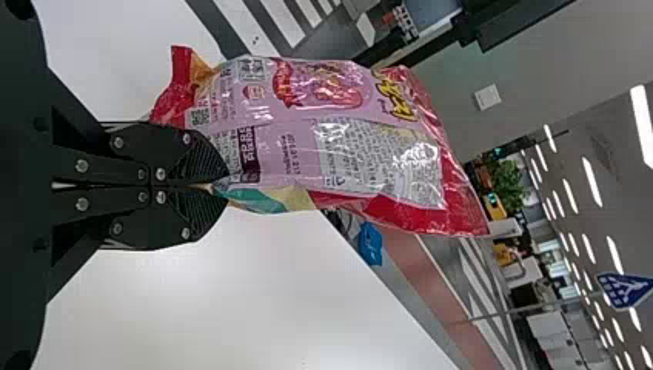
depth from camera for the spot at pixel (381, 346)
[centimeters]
It's roughly 67.3 centimeters from the lens.

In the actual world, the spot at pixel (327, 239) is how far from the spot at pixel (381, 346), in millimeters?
Approximately 245 millimeters.

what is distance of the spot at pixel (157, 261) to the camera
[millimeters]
It's roughly 353 millimeters from the lens.

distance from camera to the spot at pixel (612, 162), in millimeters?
Its depth is about 5093 millimeters.

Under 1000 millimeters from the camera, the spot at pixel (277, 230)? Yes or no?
yes

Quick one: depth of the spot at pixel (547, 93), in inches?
About 76.0 inches from the camera.

